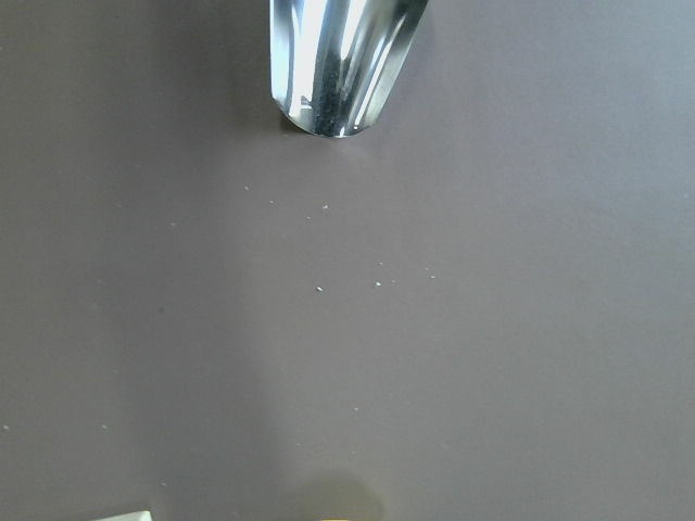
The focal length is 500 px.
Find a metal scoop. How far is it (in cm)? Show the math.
Pixel: (339, 51)
Edge pixels: (272, 68), (400, 68)
Apparent size = 400 - 272 = 128 px
Actual size ~ 8.0 cm
Distance from the camera = focal length * actual size / apparent size = 500 * 8.0 / 128 = 31.2 cm
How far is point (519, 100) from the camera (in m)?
0.33
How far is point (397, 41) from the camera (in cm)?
31.1
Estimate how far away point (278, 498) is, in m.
0.35
